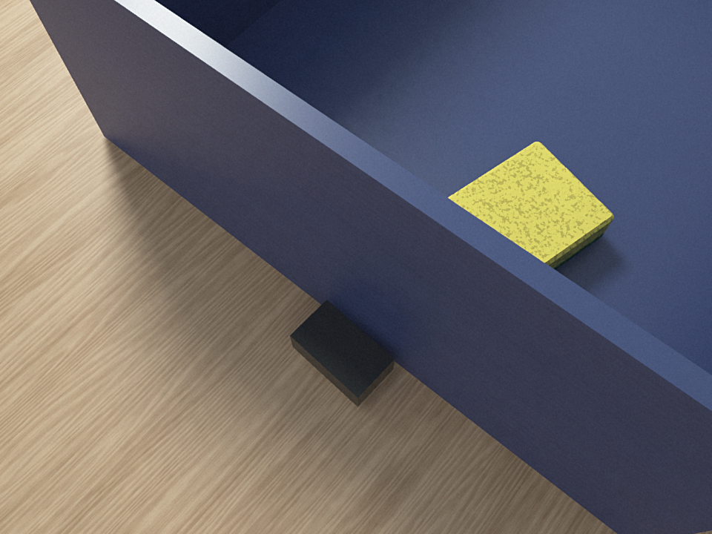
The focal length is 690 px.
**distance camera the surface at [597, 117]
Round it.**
46 cm

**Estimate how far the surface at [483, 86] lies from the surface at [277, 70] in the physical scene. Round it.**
14 cm

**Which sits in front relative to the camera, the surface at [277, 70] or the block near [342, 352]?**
the block near [342, 352]

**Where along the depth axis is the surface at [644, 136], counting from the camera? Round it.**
46 cm

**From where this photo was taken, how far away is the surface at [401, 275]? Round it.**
29 cm

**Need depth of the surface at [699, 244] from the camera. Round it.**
42 cm

